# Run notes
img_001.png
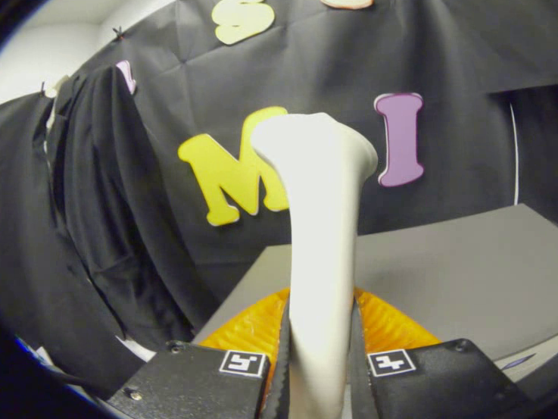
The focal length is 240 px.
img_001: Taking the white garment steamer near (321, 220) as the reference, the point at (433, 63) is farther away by 11.5 in.
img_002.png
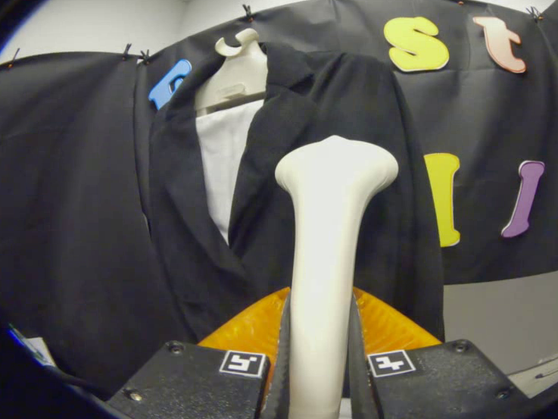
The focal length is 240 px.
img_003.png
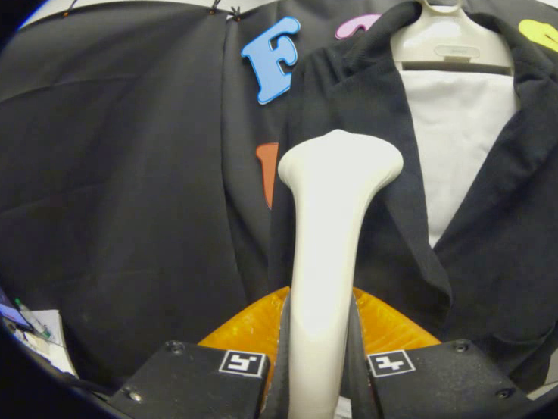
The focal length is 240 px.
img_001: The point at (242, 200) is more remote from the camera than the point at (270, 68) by 6.2 in.
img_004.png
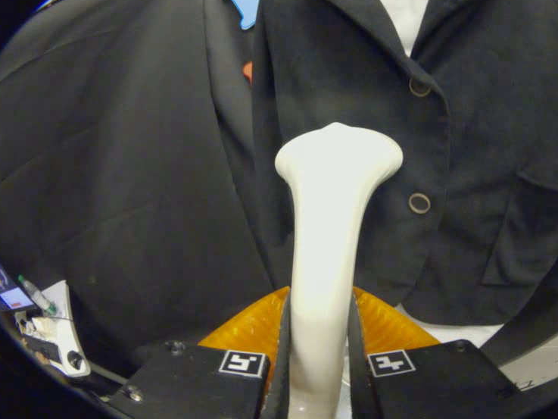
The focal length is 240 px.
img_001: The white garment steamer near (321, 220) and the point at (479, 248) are 10.5 in apart.
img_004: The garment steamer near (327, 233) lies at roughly 4.9 in from the camera.
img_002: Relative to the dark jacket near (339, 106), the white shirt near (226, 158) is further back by 2.6 in.
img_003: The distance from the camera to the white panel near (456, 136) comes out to 6.0 in.
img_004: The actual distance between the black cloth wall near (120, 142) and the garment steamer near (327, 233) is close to 29.9 in.
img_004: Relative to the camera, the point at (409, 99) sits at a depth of 6.0 in.
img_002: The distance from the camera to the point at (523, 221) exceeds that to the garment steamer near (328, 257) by 13.5 in.
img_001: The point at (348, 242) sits 4.8 in from the camera.
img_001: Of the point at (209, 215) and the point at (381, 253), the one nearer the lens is the point at (381, 253).
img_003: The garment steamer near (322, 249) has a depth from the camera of 4.8 in.
